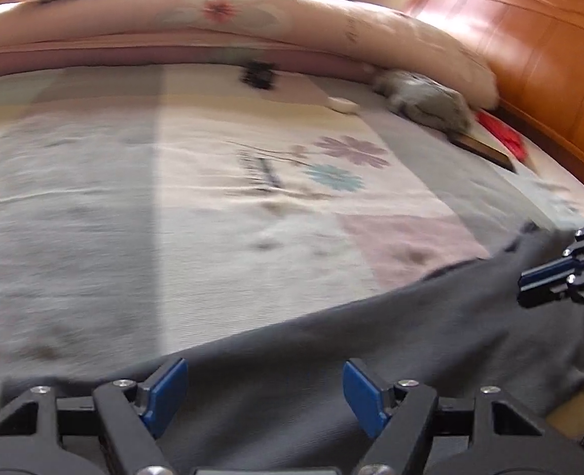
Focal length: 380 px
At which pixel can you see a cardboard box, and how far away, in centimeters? No cardboard box in this image
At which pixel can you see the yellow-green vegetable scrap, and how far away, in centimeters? Not found
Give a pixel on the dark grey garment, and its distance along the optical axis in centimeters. (371, 339), 25 cm
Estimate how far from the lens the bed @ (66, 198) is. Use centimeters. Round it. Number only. 31
